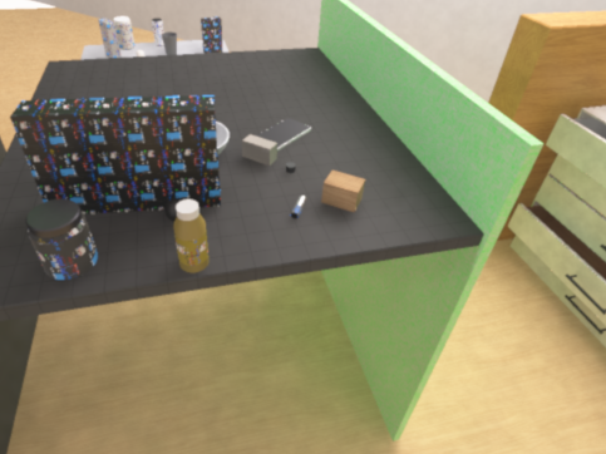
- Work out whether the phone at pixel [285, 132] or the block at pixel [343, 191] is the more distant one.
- The phone
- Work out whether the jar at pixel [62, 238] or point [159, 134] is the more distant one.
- Point [159, 134]
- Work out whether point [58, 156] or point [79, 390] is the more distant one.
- Point [79, 390]
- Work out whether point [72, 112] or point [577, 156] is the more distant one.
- Point [577, 156]
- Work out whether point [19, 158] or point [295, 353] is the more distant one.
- Point [295, 353]
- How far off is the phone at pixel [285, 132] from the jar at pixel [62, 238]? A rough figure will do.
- Roughly 53 centimetres
